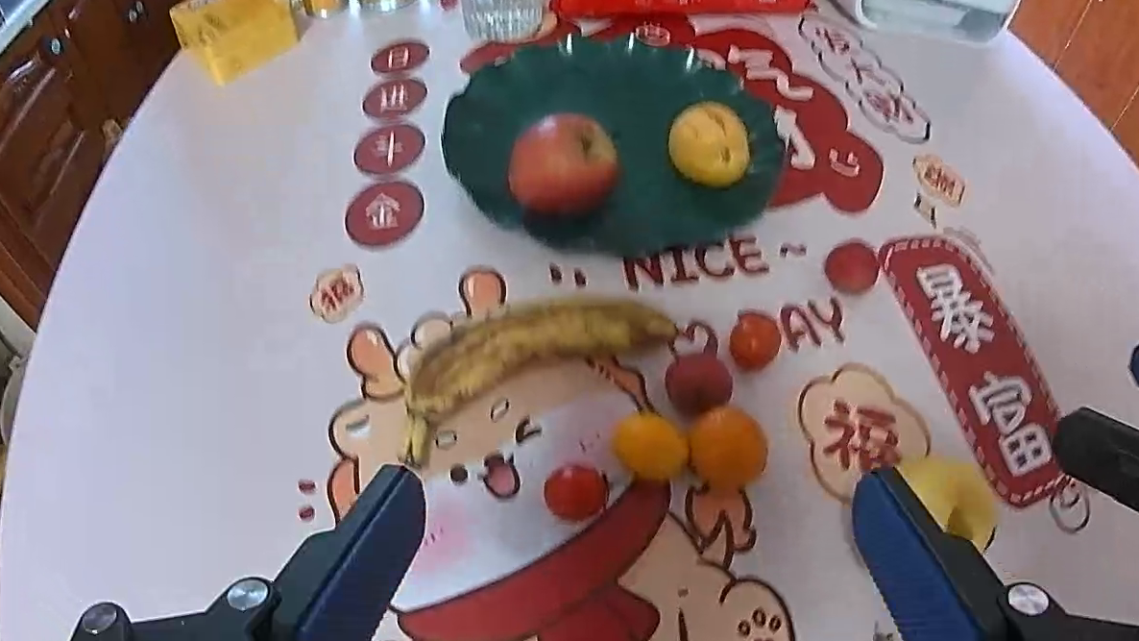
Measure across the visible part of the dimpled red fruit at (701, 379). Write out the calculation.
Physical size: about 3.2 cm
Edges: (667, 395), (727, 369)
Size in pixels = sqrt((727 - 667)^2 + (395 - 369)^2) = 65 px
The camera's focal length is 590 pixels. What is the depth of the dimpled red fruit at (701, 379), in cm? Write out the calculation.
Distance = focal length * physical size / size in pixels = 590 * 3.2 / 65 = 29.0 cm
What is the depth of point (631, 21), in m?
0.53
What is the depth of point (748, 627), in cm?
24.6
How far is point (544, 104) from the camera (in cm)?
42.9
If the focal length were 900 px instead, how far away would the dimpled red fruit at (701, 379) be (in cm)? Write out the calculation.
Distance = focal length * physical size / size in pixels = 900 * 3.2 / 65 = 44.3 cm
